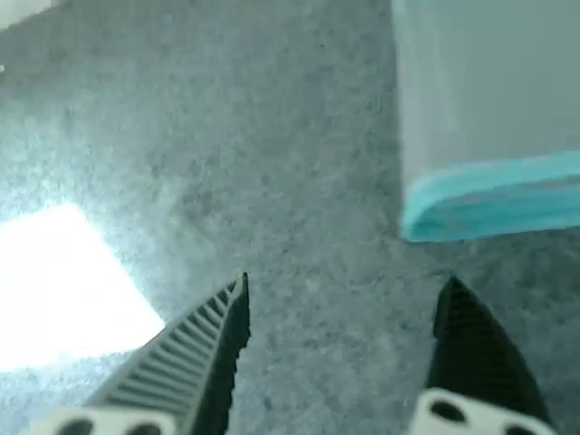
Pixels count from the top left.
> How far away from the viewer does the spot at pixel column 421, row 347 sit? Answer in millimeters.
228 mm
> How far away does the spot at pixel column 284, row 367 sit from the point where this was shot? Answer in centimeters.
24.3 cm
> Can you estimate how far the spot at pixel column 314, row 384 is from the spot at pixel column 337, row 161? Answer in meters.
0.131 m
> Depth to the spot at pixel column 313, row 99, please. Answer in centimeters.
26.8 cm
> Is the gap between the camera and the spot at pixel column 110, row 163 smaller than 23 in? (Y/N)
Y
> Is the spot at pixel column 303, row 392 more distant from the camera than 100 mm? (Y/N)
Y
